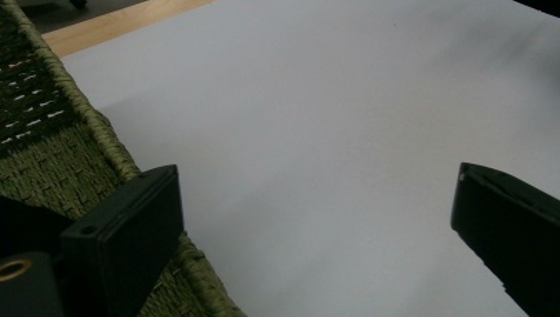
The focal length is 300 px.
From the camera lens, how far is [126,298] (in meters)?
0.065

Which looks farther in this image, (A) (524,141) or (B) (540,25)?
(B) (540,25)

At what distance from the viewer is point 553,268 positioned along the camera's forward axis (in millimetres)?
61

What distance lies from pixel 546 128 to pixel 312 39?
0.284 metres

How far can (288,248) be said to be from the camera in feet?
0.739

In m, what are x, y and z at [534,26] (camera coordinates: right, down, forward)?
(0.377, -0.195, 0.434)

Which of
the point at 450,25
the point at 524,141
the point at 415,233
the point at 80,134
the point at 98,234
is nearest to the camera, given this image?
the point at 98,234

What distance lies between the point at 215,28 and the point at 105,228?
0.383 m

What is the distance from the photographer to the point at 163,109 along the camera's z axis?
0.998 ft

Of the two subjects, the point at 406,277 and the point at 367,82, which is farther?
the point at 367,82

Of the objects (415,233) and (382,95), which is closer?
(415,233)

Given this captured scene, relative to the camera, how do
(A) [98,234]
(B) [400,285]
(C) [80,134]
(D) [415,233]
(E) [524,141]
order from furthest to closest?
(E) [524,141]
(C) [80,134]
(D) [415,233]
(B) [400,285]
(A) [98,234]

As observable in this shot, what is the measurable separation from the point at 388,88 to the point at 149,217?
1.048 feet

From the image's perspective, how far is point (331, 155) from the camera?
279mm

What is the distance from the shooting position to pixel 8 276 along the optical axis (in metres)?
0.055

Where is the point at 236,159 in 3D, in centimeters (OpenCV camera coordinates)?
(-3.9, 0.1, 27.1)

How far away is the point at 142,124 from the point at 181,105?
0.042 metres

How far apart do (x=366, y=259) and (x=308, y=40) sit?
282 millimetres

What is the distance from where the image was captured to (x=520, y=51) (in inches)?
15.58

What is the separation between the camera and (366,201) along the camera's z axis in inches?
9.89

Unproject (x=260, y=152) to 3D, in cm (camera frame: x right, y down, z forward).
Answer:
(-1.8, -0.6, 27.7)

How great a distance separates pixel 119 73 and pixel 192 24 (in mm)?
123

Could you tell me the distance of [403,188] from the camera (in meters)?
0.261
